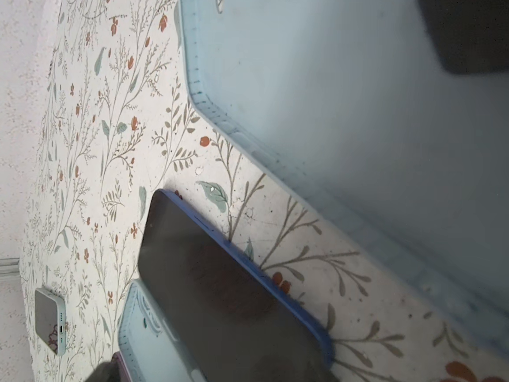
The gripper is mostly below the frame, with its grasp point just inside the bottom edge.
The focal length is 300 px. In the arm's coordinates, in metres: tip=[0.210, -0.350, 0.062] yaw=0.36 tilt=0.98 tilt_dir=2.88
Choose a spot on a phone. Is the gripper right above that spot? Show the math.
Phone: pixel (51, 329)
Going straight down, the gripper lands at: (299, 338)
Error right in the image ≈ -0.412 m
Error up in the image ≈ -0.099 m, ignoring height (the point only appears above the landing spot because of the viewpoint)
Image right, in the arm's axes = (cos(yaw), sin(yaw)) = (cos(0.36), sin(0.36)) = (0.936, 0.352)
Image up, in the arm's axes = (-sin(yaw), cos(yaw)) = (-0.352, 0.936)
Move = error right × image right + error up × image up = -0.412 × (0.936, 0.352) + (-0.099) × (-0.352, 0.936) = (-0.351, -0.238) m
Goal = tip + move = (0.210, -0.350) + (-0.351, -0.238) = (-0.141, -0.588) m
Distance to move = √((-0.351)² + (-0.238)²) = 0.424 m
Lined up (within 0.02 m)? 0.424 ≥ 0.02, so no
